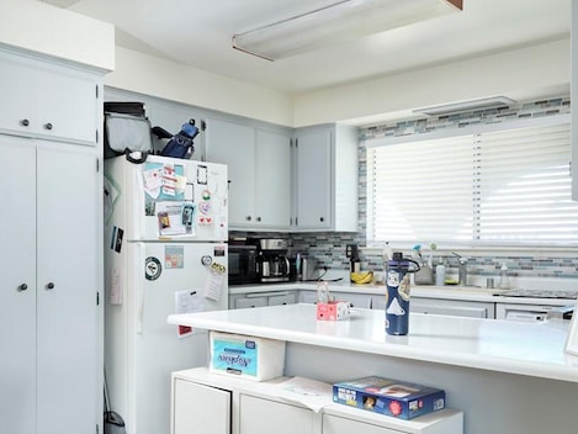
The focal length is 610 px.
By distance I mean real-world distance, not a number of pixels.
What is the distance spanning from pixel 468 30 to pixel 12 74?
2650 millimetres

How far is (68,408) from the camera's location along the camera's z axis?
133 inches

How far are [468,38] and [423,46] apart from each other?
29cm

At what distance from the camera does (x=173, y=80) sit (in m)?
4.43

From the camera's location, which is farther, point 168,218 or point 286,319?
point 168,218

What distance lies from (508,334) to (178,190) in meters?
2.35

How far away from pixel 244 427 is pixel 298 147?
355 centimetres

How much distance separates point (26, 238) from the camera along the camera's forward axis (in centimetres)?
323

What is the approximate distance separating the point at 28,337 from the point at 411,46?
2.96 m

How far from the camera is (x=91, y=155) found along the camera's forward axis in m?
3.56

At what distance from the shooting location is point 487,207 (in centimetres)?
470

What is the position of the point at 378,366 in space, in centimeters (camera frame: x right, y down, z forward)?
(31, 52, 210)

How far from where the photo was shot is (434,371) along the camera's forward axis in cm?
197

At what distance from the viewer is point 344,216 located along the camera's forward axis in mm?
5206

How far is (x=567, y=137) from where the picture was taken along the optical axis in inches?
170

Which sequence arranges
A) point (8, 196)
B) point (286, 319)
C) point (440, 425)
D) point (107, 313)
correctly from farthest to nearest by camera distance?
1. point (107, 313)
2. point (8, 196)
3. point (286, 319)
4. point (440, 425)

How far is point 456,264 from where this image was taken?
476cm

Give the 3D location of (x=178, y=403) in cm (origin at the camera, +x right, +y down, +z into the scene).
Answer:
(-43, 72, 233)

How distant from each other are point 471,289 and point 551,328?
2281 millimetres

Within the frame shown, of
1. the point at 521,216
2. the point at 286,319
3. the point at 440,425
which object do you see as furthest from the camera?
the point at 521,216

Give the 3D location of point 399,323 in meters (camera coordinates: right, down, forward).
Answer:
(0.36, 0.34, 1.96)

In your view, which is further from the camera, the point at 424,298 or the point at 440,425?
the point at 424,298
